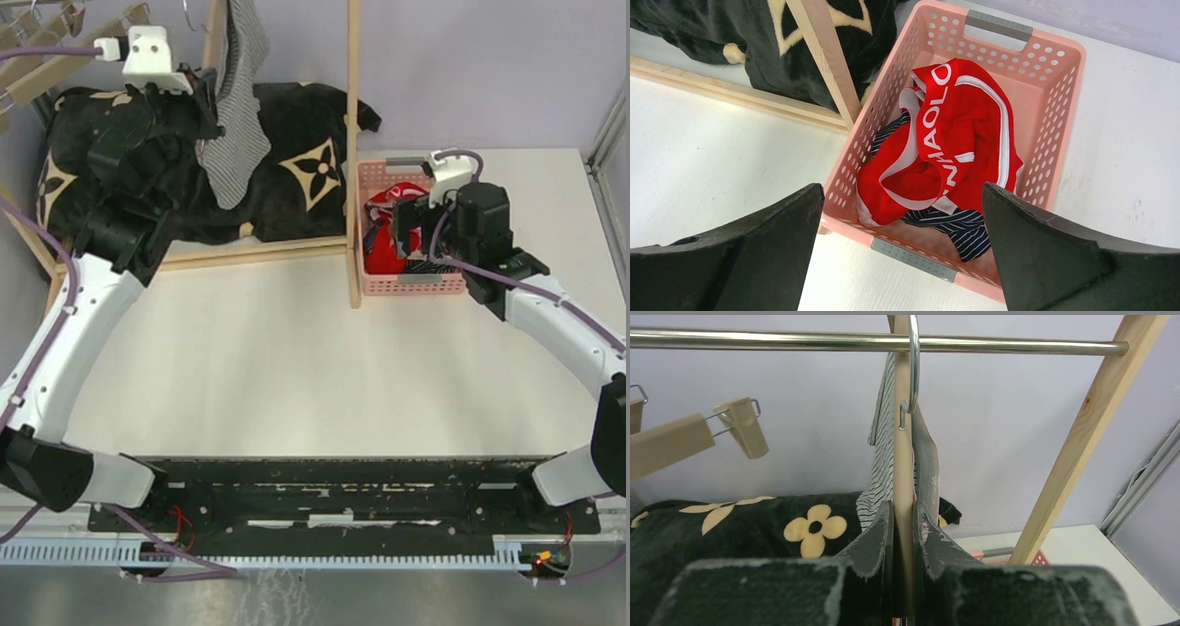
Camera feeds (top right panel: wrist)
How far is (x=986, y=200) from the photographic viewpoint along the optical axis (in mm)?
142

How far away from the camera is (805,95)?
1.089 feet

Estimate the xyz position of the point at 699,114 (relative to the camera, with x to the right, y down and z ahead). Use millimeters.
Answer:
(-291, -59, 395)

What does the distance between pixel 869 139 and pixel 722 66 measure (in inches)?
10.54

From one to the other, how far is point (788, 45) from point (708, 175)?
0.217 m

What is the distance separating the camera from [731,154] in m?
0.374

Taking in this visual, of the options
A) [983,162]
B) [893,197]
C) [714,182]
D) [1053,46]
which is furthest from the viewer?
[714,182]

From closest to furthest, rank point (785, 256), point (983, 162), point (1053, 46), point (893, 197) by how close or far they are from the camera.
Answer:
1. point (785, 256)
2. point (893, 197)
3. point (983, 162)
4. point (1053, 46)

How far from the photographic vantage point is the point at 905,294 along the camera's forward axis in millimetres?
316

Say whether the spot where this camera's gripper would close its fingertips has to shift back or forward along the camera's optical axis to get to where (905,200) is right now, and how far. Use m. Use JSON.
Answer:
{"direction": "forward", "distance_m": 0.114}

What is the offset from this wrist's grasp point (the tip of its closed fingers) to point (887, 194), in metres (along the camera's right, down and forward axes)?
(-0.014, 0.021, 0.125)

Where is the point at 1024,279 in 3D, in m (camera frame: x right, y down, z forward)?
(0.042, 0.043, 0.097)

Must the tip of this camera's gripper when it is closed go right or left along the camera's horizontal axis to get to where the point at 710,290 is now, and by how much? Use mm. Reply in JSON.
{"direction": "left", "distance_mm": 43}

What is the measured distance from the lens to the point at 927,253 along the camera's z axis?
0.321 metres

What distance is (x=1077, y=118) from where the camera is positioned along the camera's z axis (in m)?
0.382

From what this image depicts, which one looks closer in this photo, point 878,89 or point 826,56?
point 826,56

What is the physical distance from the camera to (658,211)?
13.85 inches

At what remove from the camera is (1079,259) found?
0.067 meters

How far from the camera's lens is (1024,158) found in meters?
0.361

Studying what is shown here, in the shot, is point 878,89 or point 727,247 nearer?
point 727,247

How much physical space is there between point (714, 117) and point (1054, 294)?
0.452m

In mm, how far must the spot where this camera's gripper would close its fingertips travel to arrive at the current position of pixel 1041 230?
78

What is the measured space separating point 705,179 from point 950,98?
33.0 centimetres

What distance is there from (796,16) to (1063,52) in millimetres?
301

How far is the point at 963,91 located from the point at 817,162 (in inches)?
8.18

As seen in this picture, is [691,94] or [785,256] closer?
[785,256]

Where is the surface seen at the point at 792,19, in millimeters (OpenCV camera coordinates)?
(-104, -129, 262)
